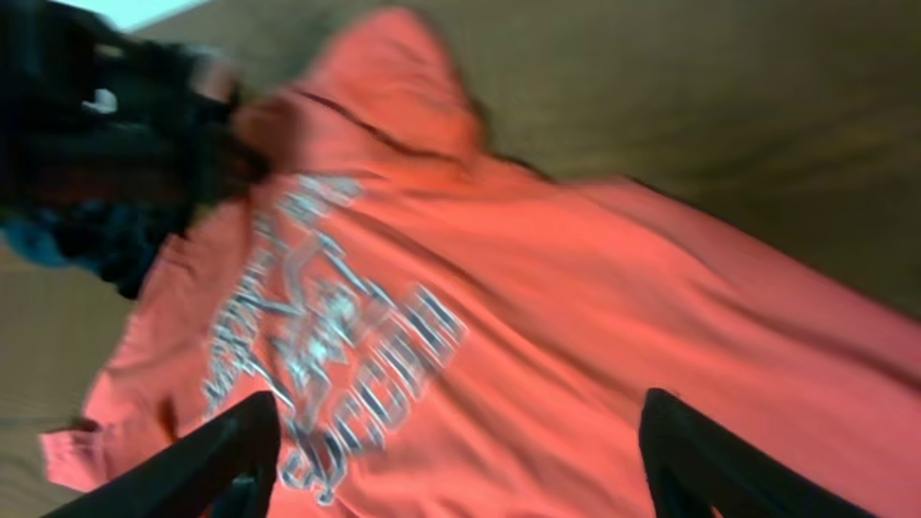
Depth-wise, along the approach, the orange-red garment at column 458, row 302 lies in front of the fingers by 242 millimeters.
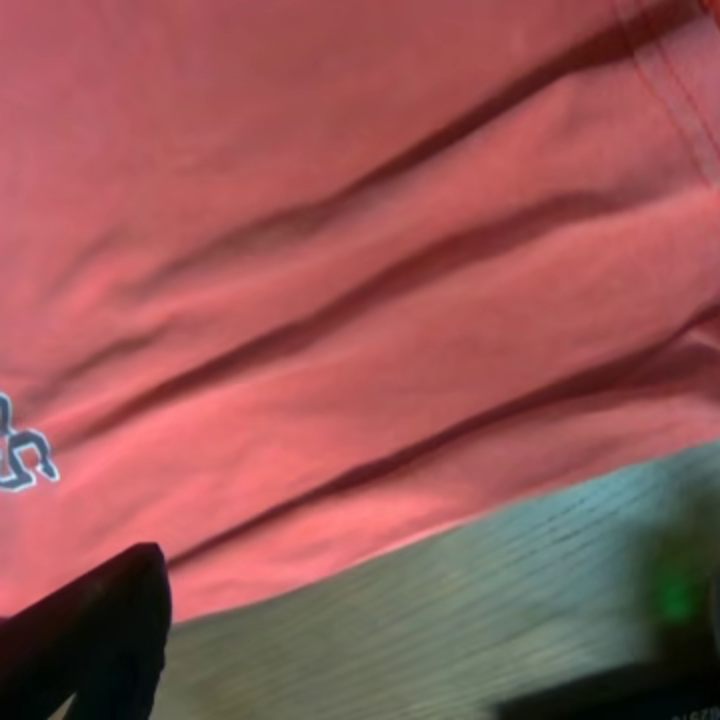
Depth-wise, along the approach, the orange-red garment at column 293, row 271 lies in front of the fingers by 153 millimeters.
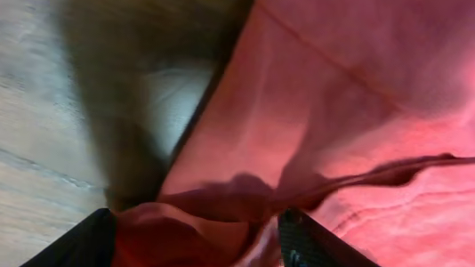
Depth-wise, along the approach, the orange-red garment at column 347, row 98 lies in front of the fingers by 5 millimeters.
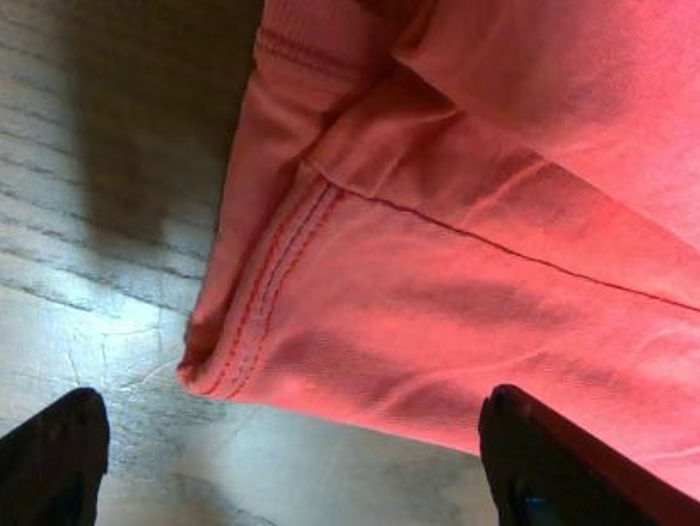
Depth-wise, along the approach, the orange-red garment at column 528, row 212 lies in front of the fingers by 52 millimeters.
